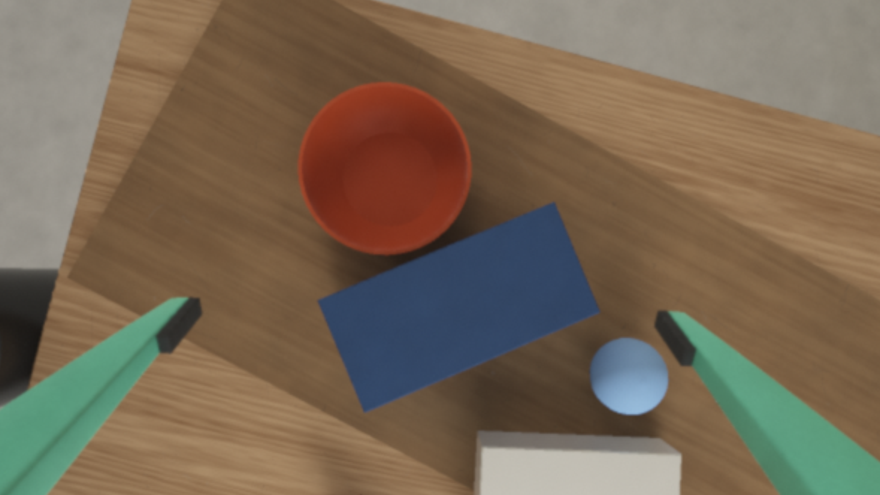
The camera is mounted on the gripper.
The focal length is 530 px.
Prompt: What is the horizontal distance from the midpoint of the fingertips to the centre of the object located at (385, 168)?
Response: 6.8 centimetres

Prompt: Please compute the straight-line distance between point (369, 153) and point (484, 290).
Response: 11.3 centimetres

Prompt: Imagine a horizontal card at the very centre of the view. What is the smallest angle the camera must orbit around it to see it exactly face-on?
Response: 3°

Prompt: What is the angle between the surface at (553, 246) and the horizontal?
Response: 0°

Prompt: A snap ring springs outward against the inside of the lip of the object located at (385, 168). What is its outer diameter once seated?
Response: 8.8 centimetres

